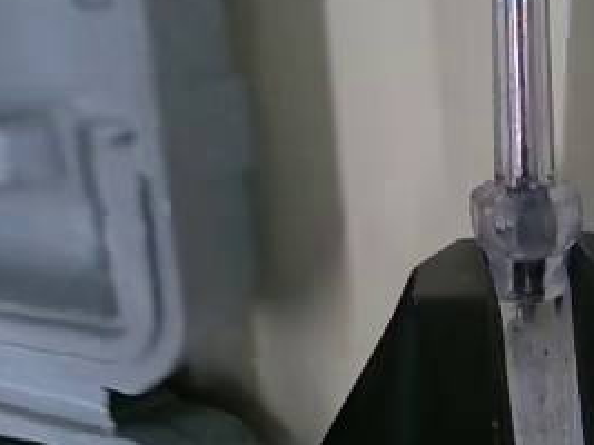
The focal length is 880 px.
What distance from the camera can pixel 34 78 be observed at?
130mm

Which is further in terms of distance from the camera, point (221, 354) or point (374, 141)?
point (221, 354)

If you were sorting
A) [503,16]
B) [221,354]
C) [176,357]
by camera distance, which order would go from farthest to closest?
1. [221,354]
2. [176,357]
3. [503,16]

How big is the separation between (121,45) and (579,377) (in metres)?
0.071

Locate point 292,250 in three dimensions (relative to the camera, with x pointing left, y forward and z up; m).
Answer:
(0.000, 0.121, -0.004)

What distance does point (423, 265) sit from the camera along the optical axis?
9.2 centimetres

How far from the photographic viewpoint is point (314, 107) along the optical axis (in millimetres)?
113

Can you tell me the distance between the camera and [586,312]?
0.087m

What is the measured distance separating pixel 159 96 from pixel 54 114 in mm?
31

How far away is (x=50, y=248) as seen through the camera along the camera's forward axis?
136 mm

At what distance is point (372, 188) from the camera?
111 mm

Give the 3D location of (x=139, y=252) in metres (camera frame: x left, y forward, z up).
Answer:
(0.018, 0.109, -0.003)

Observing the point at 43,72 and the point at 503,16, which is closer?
the point at 503,16

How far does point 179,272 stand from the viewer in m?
0.110

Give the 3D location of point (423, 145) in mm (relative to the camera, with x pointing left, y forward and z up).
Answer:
(-15, 106, 9)

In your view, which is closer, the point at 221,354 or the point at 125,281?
the point at 125,281

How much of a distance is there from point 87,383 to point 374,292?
0.042 m

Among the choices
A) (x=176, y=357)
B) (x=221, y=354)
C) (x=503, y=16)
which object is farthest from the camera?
(x=221, y=354)

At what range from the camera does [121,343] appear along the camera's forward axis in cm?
12.1

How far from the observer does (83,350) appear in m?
0.124

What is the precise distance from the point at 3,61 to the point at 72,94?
0.015 metres

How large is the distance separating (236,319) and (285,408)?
0.060 ft

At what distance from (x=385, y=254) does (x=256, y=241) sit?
2.1 centimetres
